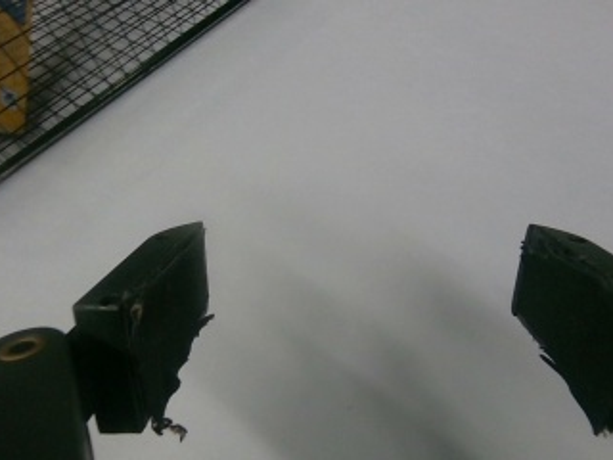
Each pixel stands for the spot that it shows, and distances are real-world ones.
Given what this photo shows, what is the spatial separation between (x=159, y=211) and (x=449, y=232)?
0.486 feet

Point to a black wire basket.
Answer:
(87, 91)

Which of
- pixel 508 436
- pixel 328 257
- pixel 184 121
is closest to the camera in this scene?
pixel 508 436

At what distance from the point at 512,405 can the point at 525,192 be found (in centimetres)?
10.6

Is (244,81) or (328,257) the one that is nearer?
(328,257)

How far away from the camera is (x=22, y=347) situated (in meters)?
0.06

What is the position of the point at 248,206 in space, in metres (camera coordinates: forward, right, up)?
(0.219, -0.030, 0.013)

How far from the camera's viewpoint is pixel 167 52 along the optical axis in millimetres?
294

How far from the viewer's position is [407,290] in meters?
0.18

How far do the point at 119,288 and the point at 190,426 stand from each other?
116 millimetres

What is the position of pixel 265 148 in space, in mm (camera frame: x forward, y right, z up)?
(240, -23, 47)

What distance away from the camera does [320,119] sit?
249 millimetres

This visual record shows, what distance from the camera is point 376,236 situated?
0.20 meters

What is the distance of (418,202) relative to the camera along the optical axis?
0.21 m

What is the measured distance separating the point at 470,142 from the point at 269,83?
0.433ft

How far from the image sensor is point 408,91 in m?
0.26

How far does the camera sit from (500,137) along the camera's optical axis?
0.752ft

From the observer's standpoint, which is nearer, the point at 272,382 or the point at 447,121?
the point at 272,382
